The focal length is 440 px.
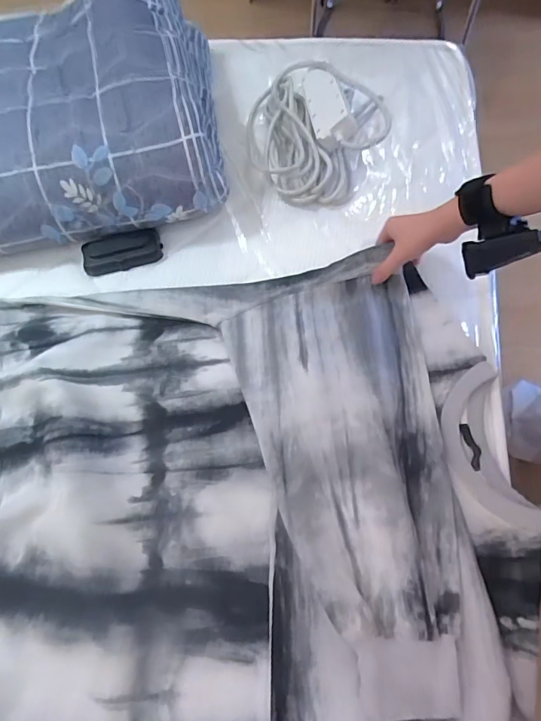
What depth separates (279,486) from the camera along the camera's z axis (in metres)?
0.47

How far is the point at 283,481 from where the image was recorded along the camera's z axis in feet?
1.56

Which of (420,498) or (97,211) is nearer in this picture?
(420,498)

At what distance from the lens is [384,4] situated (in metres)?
1.64

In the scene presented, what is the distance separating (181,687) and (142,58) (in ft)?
2.37

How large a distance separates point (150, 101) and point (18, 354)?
14.27 inches

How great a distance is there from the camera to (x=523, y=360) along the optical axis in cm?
109.5

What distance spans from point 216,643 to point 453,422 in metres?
0.35

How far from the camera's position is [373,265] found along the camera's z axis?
1.867 ft

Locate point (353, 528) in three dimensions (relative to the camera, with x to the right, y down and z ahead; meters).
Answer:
(0.087, 0.175, 0.462)

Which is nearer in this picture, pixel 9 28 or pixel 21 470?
pixel 21 470

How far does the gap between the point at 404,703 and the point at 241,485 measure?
0.24m

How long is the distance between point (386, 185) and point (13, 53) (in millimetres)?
579

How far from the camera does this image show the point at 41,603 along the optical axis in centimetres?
46.1

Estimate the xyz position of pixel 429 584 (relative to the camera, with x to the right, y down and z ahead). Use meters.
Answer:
(0.158, 0.224, 0.444)

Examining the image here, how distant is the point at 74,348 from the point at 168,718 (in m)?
0.41

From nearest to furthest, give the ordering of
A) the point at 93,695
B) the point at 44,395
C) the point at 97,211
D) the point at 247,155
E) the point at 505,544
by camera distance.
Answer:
the point at 93,695 → the point at 505,544 → the point at 44,395 → the point at 97,211 → the point at 247,155

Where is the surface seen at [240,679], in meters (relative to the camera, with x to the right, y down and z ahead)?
(-0.029, 0.308, 0.429)

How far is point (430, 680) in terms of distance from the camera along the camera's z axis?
395 mm

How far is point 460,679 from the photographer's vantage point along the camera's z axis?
0.40 m

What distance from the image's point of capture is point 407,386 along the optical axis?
52.3 cm

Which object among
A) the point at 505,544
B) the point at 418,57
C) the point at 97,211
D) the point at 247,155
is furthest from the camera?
the point at 418,57

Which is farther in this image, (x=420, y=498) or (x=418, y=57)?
(x=418, y=57)
